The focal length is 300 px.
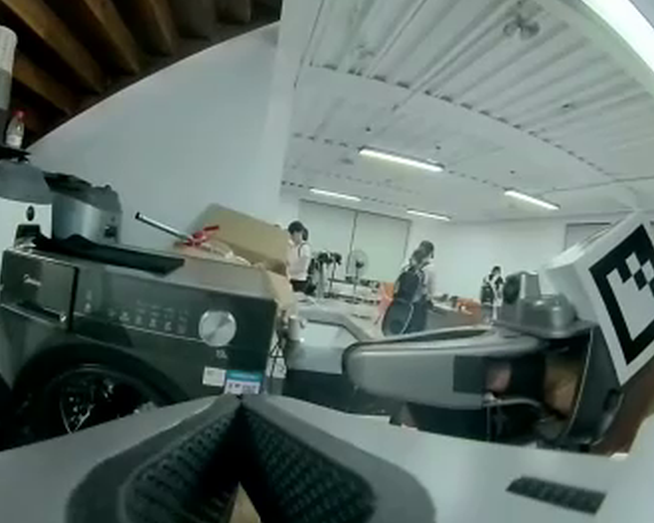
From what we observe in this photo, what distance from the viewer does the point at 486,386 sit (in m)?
0.152

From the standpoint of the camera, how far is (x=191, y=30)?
151.5 cm

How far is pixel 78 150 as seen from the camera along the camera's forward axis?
1474mm

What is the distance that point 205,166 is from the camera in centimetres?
182.1

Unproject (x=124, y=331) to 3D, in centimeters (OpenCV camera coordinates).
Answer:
(-35.6, 13.4, 45.2)

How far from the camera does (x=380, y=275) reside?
5648 mm

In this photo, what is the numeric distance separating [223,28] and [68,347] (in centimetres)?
215.8

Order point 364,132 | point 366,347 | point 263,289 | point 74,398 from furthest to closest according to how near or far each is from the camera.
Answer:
point 364,132 > point 74,398 > point 263,289 > point 366,347

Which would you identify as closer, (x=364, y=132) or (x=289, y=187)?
(x=364, y=132)

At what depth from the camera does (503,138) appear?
3322mm

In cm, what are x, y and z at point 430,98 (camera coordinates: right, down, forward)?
(113.3, -163.2, 293.4)

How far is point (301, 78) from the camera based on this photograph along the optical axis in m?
2.571

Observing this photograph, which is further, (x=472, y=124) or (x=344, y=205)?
(x=344, y=205)

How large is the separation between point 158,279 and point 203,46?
6.404 feet

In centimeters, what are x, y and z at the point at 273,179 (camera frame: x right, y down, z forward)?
(-43.0, -68.6, 244.1)

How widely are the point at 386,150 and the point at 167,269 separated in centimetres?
418.1

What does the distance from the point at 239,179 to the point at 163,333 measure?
5.374 feet

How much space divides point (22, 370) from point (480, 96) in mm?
3644

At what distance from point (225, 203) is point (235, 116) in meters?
0.615

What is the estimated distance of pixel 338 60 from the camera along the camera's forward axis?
241.3 centimetres

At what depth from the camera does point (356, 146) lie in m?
4.337

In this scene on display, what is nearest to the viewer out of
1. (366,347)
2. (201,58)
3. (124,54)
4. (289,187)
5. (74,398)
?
(366,347)

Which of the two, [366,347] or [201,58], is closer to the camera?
[366,347]
